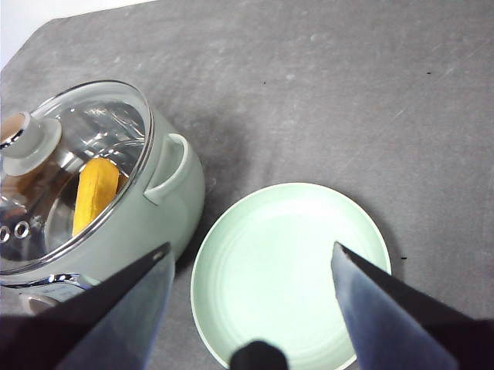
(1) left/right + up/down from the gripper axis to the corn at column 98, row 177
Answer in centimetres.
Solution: left 18.7cm / down 7.4cm
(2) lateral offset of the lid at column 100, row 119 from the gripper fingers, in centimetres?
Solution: left 18.9cm
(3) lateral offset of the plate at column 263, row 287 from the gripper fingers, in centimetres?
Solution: right 1.1cm
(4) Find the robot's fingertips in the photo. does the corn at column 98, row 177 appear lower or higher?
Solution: higher
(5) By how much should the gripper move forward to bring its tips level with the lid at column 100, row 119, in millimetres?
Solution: 320mm
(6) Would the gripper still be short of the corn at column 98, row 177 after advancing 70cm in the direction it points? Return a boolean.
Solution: false
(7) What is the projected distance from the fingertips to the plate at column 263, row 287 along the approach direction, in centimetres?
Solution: 18.1cm
